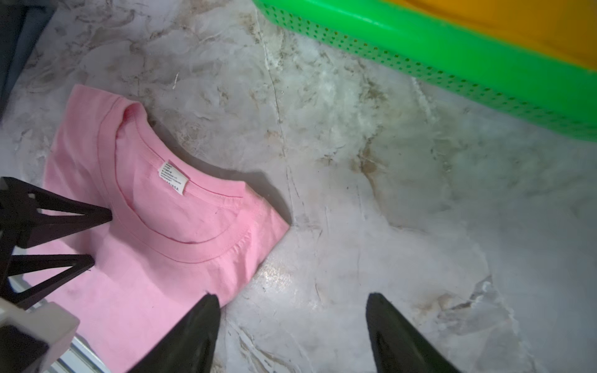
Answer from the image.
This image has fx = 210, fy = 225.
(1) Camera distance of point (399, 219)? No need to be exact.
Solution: 18 centimetres
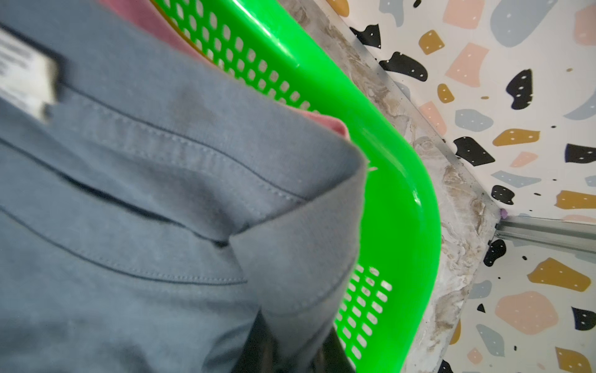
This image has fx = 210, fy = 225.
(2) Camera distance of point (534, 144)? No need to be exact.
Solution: 23 centimetres
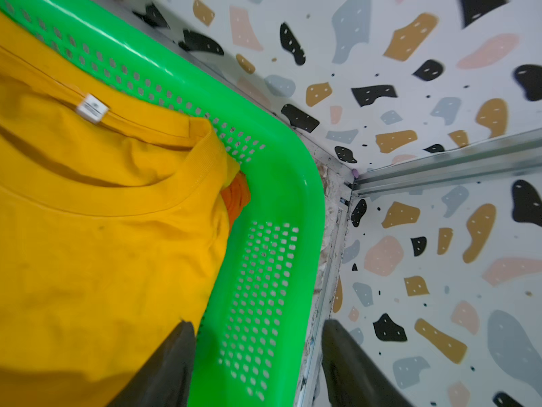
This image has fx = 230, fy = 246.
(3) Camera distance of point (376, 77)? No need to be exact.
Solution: 24 centimetres
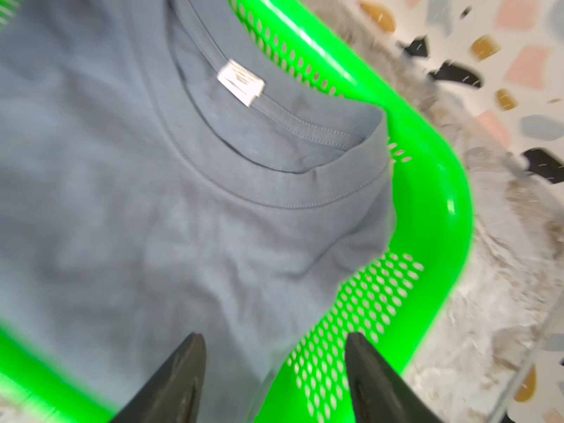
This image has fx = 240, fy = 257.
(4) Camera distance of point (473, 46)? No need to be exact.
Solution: 24 centimetres
